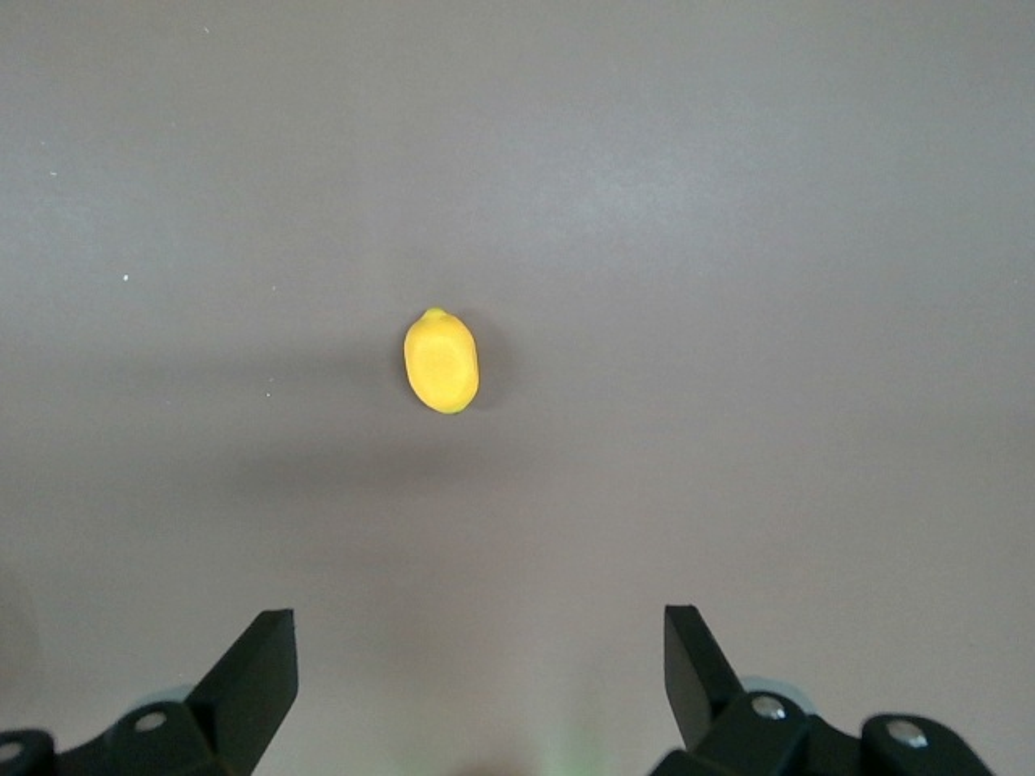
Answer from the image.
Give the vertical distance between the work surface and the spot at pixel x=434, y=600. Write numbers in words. zero centimetres
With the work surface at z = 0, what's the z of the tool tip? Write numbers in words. forty-one centimetres
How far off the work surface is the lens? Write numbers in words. fifty-six centimetres
